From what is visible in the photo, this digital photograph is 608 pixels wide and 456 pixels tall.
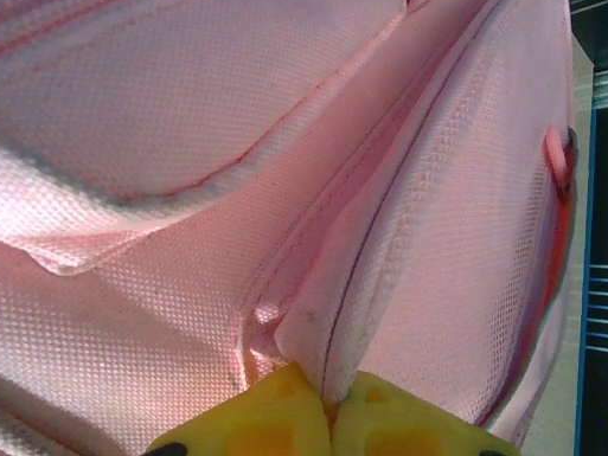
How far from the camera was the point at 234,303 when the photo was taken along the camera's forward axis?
0.112 m

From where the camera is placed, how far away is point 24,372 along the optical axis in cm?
8.9

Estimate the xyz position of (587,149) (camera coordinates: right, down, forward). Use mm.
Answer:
(384, -106, 604)

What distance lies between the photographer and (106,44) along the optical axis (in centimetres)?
8.3

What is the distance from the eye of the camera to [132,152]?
8.5 centimetres

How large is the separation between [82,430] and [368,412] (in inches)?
2.46

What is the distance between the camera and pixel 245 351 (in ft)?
0.368

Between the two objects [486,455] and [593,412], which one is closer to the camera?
[486,455]

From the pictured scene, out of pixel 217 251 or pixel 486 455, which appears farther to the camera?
pixel 217 251

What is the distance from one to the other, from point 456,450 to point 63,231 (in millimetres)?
72

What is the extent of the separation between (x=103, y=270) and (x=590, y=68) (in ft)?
2.306

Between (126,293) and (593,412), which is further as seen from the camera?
(593,412)

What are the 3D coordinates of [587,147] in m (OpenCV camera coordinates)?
(0.383, -0.109, 0.602)

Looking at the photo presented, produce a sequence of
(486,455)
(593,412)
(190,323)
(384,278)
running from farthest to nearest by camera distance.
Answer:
1. (593,412)
2. (190,323)
3. (384,278)
4. (486,455)

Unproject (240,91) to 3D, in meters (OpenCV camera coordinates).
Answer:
(-0.014, -0.029, 0.100)

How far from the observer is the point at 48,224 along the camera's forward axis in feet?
0.257

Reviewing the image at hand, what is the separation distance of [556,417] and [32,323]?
1.852 feet

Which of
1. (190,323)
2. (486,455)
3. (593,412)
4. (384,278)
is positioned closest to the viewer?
(486,455)

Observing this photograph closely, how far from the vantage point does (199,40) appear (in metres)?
0.093

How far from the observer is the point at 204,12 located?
9.4cm

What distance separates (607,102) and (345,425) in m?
0.737

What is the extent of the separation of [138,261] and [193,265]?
0.041 feet

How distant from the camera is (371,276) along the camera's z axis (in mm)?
84
